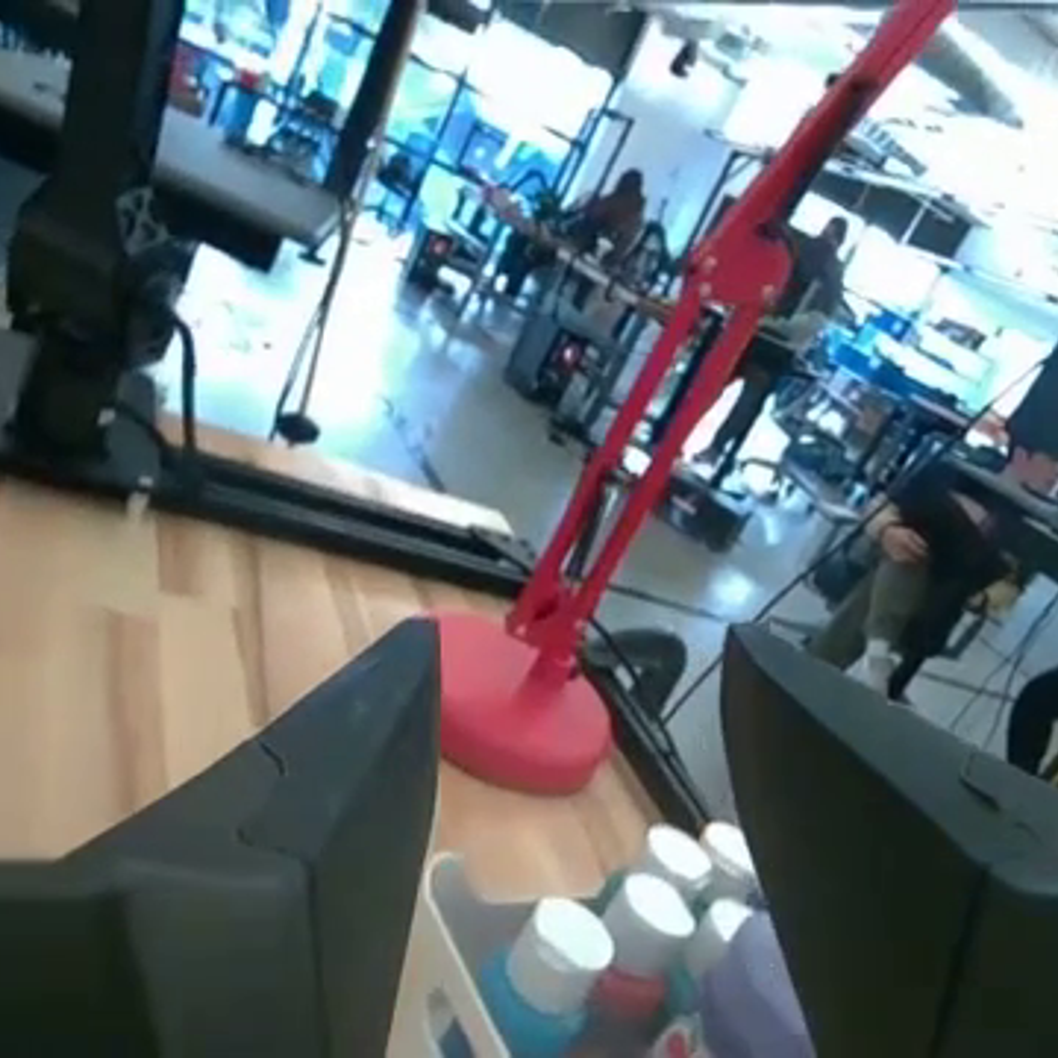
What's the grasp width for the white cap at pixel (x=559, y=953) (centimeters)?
2.5 centimeters.

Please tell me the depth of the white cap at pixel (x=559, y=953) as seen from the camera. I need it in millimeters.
279 millimeters.

